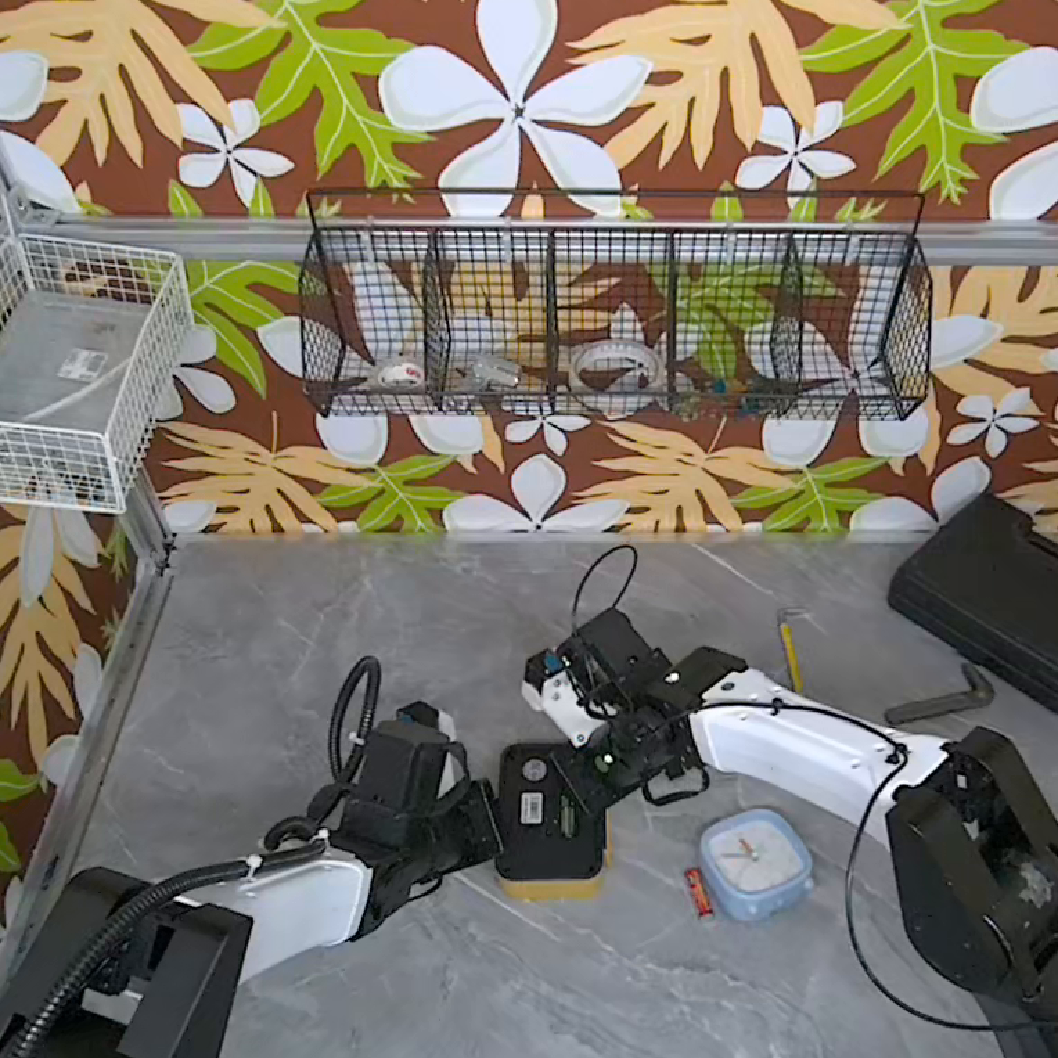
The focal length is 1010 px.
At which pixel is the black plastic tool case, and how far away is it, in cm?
(1055, 618), 110.4 cm
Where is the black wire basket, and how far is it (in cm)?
(441, 298), 98.4 cm
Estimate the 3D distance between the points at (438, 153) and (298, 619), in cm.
51.6
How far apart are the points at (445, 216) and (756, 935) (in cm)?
72.2
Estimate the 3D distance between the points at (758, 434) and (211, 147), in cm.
61.8
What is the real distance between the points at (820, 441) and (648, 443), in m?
0.197
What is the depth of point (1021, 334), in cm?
105.0
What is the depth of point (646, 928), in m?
0.929
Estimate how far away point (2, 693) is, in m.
0.956
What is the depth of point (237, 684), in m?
1.098
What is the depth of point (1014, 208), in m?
0.939
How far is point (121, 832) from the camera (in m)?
0.985
